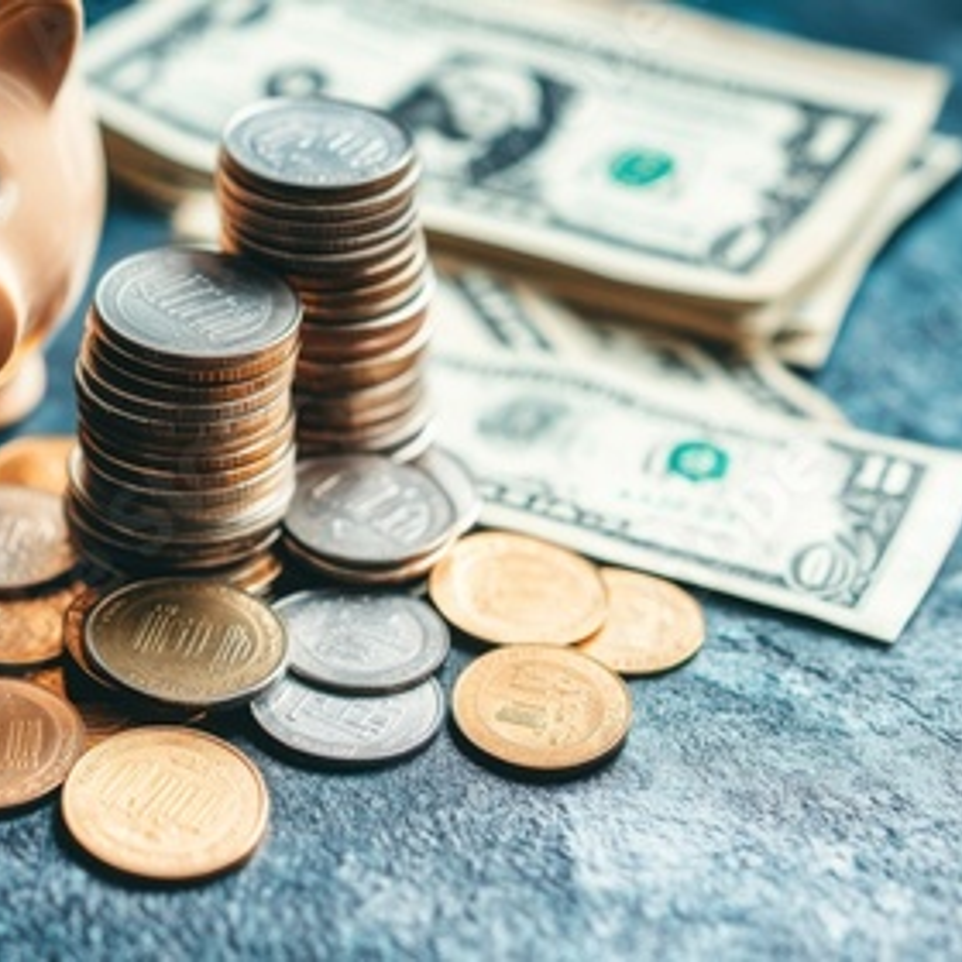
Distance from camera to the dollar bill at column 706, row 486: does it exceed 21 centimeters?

yes

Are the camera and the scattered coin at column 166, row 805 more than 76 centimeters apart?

no

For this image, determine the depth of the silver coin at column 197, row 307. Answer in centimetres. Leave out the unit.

34.8

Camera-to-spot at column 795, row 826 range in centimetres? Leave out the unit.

33.3

